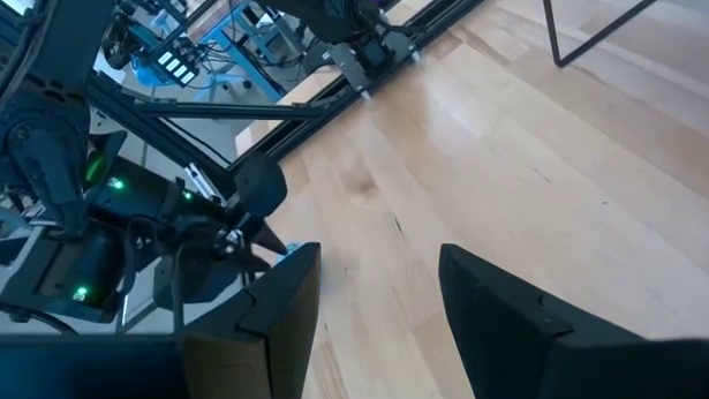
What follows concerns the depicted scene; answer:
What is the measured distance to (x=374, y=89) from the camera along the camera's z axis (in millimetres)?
659

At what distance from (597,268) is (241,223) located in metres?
0.331

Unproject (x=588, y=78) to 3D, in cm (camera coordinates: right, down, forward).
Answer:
(27.5, -14.2, 43.8)

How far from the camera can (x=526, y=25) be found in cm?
53.9

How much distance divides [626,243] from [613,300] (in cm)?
5.3

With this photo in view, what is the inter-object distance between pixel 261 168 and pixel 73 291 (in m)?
0.175

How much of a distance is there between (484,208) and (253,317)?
0.397 m

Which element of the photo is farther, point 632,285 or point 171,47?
point 171,47

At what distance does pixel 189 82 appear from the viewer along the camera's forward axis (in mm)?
1875

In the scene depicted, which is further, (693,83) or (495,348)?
(693,83)

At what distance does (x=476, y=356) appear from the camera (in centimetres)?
8.4

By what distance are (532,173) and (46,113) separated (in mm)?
446

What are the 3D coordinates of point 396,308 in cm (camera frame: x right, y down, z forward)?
(4.6, 12.2, 41.9)

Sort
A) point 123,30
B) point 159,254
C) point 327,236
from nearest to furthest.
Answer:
point 159,254
point 327,236
point 123,30

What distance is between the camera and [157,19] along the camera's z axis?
1.830 metres

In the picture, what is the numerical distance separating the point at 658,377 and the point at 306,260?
0.221 ft

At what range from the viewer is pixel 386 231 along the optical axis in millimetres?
483

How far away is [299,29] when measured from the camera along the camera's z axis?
2.646 metres

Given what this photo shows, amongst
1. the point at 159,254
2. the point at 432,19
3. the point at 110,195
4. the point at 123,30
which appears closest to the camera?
the point at 110,195

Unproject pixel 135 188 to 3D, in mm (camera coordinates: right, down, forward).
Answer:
(-183, -9, 307)

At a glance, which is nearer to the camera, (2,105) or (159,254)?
(2,105)

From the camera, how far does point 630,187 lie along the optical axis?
0.355 m

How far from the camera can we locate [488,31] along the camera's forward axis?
57.6cm
